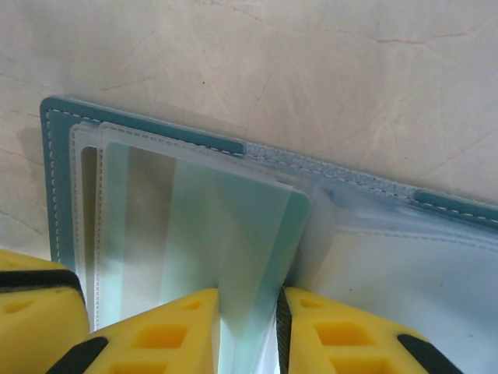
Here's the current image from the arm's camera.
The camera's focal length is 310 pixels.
### If I want the jaws centered on the teal-green credit card at (287, 229) vertically in the wrist view, how far up or down do I go (centimeters)?
Up 3.0 cm.

### Sideways adjustment for the teal-green credit card at (287, 229) (centimeters)?
Right 0.9 cm.

